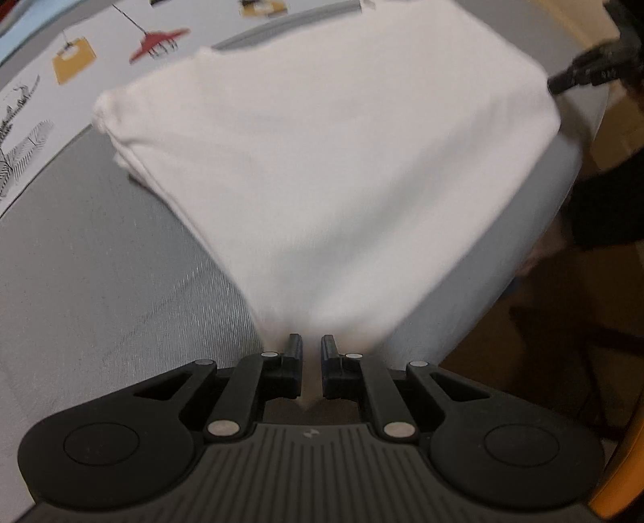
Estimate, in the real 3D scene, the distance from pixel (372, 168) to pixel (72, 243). It comes to 228 millimeters.
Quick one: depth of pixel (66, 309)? I'd estimate 163 millimeters.
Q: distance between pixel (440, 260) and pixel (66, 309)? My estimate is 270 millimeters.
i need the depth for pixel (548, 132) 233 millimeters or so.
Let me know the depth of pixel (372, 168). The depth is 187 millimeters.
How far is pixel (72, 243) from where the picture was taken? Depth: 174 millimeters.
